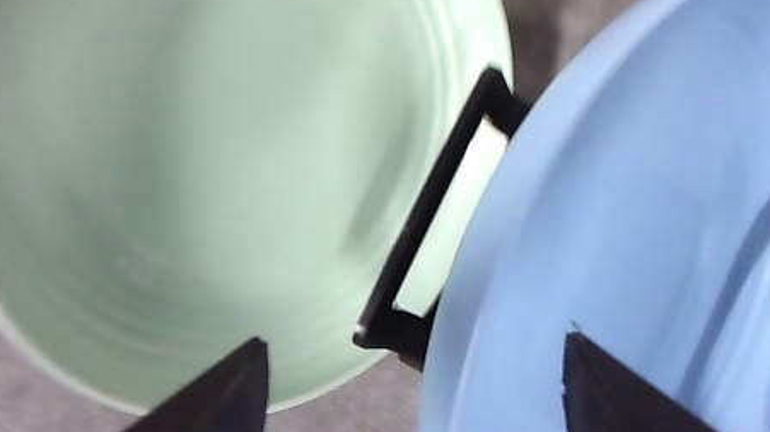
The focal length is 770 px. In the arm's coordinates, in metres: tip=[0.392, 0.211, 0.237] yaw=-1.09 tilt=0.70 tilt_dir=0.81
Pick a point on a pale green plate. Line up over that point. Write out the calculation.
Pale green plate: pixel (221, 50)
Where the gripper would land: (454, 369)
Gap right in the image ~ -0.093 m
Gap up in the image ~ 0.109 m
Image right, in the arm's axes = (cos(yaw), sin(yaw)) = (cos(-1.09), sin(-1.09)) = (0.462, -0.887)
Image up, in the arm's axes = (-sin(yaw), cos(yaw)) = (0.887, 0.462)
Move = gap right * image right + gap up * image up = -0.093 * (0.462, -0.887) + 0.109 * (0.887, 0.462) = (0.054, 0.133) m
Target = tip + move = (0.392, 0.211) + (0.054, 0.133) = (0.446, 0.344) m
Length of the move = sqrt(0.054**2 + 0.133**2) = 0.144 m
Lined up before moving (within 0.02 m)? 0.144 >= 0.02, so no
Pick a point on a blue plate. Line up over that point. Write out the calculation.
Blue plate: pixel (668, 212)
Where the gripper would land: (454, 369)
Gap right in the image ~ 0.050 m
Gap up in the image ~ 0.052 m
Image right, in the arm's axes = (cos(yaw), sin(yaw)) = (cos(-1.09), sin(-1.09)) = (0.462, -0.887)
Image up, in the arm's axes = (-sin(yaw), cos(yaw)) = (0.887, 0.462)
Move = gap right * image right + gap up * image up = 0.050 * (0.462, -0.887) + 0.052 * (0.887, 0.462) = (0.069, -0.020) m
Target = tip + move = (0.392, 0.211) + (0.069, -0.020) = (0.461, 0.191) m
Length of the move = sqrt(0.069**2 + (-0.020)**2) = 0.072 m
Lined up before moving (within 0.02 m)? 0.072 >= 0.02, so no
